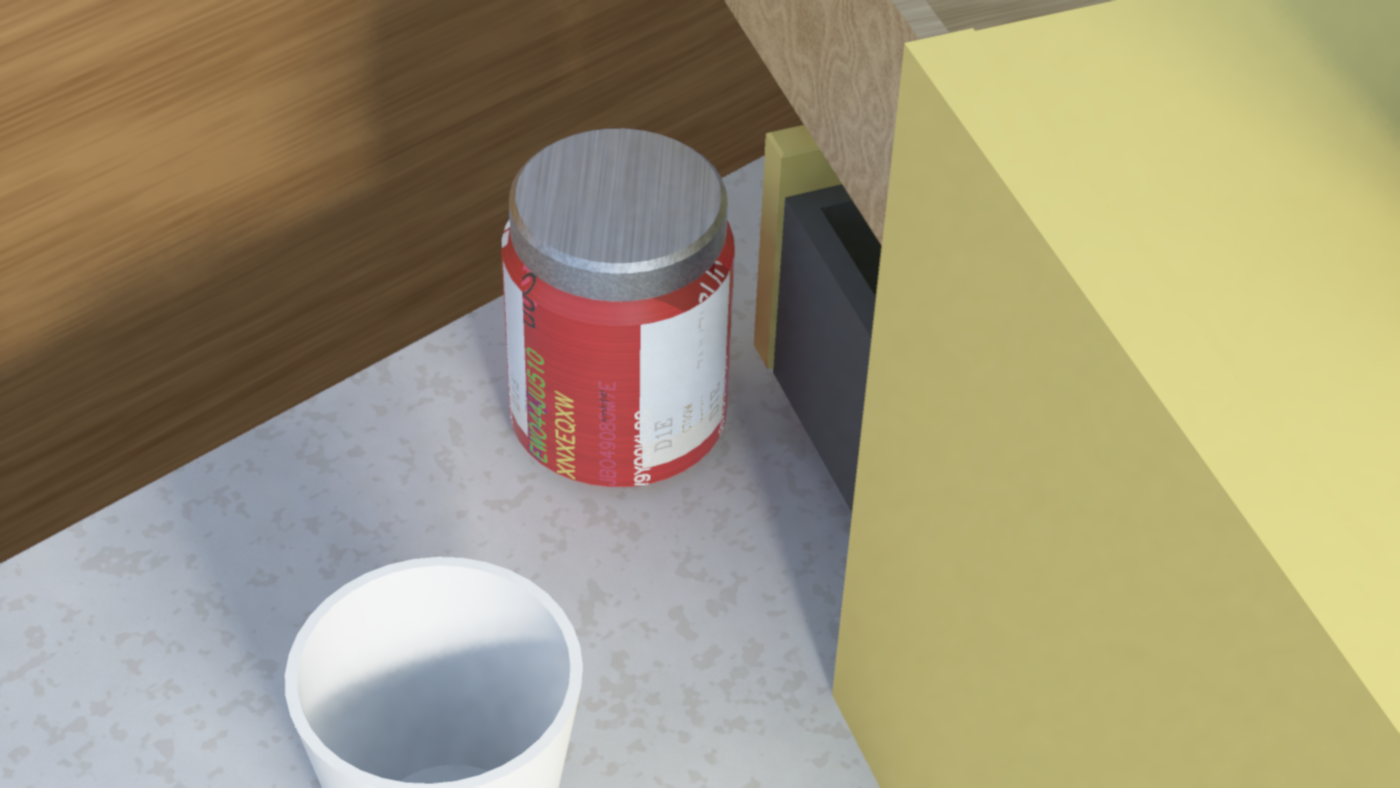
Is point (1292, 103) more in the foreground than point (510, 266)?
Yes.
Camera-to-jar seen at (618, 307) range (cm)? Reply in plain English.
The camera sees the jar seen at (618, 307) at a depth of 66.6 centimeters.
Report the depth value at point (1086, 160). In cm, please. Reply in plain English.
The estimated depth of point (1086, 160) from the camera is 47.6 centimeters.
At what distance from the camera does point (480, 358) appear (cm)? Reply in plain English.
The estimated depth of point (480, 358) from the camera is 76.3 centimeters.
